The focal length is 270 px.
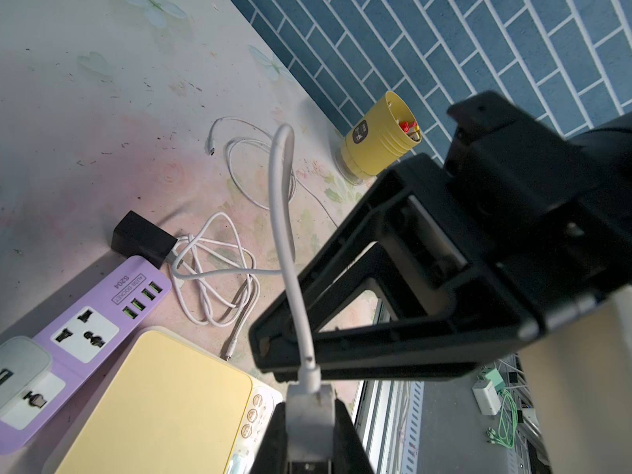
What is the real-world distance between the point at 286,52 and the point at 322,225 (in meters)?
0.46

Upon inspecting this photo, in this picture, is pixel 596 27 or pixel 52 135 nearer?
pixel 52 135

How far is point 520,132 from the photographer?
82mm

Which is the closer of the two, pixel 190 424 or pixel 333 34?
pixel 190 424

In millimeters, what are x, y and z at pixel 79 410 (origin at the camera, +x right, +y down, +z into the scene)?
(-202, 139, 213)

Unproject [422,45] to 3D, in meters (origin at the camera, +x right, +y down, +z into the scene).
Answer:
(0.226, -0.378, 0.595)

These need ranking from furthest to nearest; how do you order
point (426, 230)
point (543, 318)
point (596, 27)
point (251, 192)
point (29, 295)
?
point (596, 27) > point (251, 192) > point (29, 295) > point (426, 230) > point (543, 318)

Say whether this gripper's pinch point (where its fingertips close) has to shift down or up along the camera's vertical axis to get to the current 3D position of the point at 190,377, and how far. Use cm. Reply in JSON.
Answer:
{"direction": "down", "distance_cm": 7.0}

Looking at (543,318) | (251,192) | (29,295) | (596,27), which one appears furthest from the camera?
(596,27)

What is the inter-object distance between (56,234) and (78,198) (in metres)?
0.04

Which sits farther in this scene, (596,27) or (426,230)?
(596,27)

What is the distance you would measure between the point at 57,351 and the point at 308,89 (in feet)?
2.30

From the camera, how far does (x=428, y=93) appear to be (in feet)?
2.12

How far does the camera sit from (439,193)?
96mm

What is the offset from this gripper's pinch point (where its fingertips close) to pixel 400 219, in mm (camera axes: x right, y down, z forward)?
(34, -62, 10)

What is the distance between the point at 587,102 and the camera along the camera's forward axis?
58.0cm

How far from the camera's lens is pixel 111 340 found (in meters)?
0.22

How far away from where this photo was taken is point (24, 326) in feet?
0.70

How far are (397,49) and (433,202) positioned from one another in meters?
0.65

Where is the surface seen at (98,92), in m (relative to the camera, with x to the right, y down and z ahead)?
(-0.267, -0.165, 0.329)

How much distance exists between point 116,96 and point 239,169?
170mm

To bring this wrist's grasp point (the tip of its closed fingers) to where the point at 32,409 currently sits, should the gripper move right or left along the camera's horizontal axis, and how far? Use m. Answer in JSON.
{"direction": "left", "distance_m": 0.203}

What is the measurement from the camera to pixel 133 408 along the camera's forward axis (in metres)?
0.21

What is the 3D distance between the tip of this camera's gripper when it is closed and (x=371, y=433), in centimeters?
38.3

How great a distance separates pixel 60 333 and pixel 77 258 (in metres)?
0.08

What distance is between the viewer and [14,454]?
182mm

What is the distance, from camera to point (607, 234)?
0.221 feet
